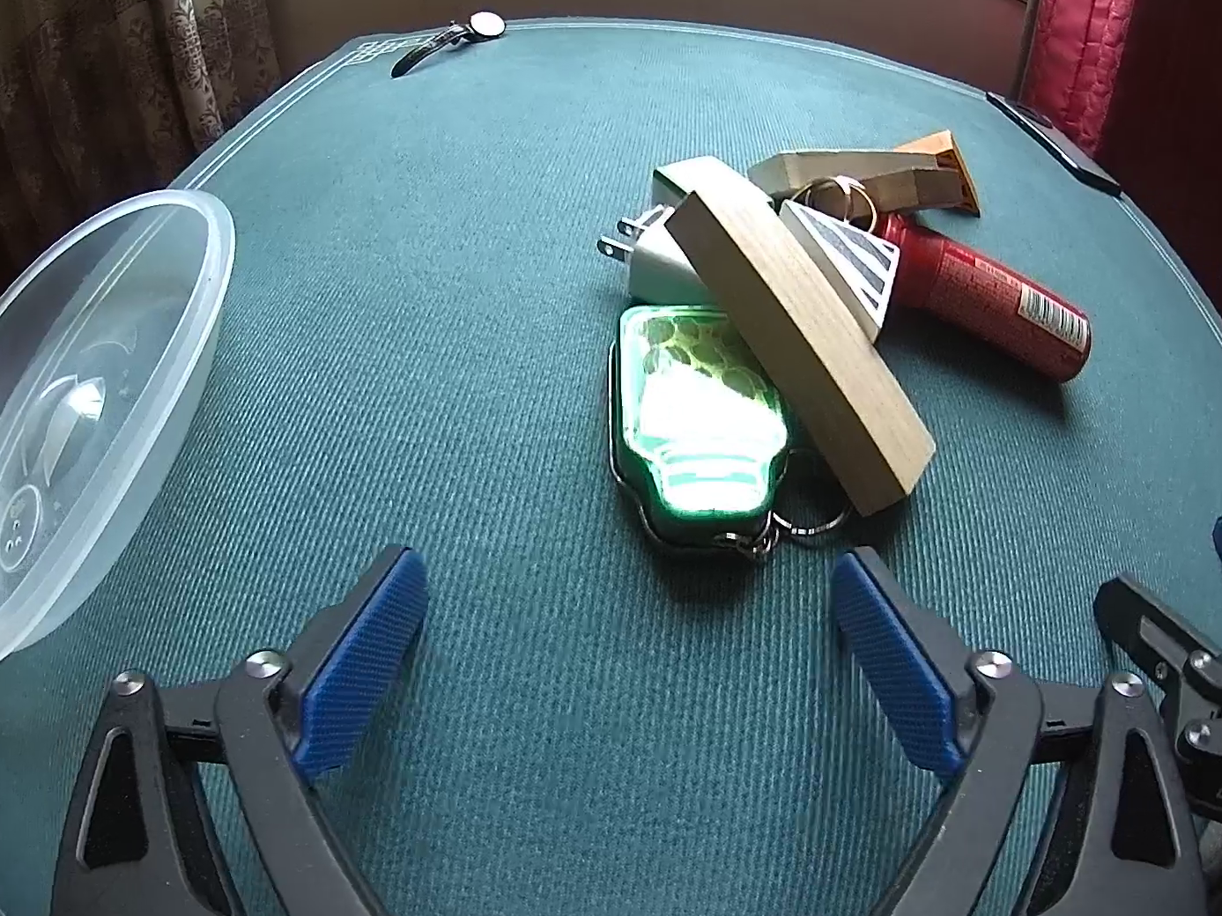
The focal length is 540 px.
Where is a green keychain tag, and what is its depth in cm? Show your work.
Location: (696, 414)
Opposite edges: (612, 427), (788, 427)
Apparent size = 788 − 612 = 176 px
True size ≈ 3.9 cm
Depth = focal length × true size / apparent size = 540 × 3.9 / 176 = 12.0 cm
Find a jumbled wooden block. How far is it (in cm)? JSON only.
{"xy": [794, 322], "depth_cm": 11.9}
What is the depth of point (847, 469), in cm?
11.9
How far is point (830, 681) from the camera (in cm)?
10.3
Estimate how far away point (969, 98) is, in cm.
38.5
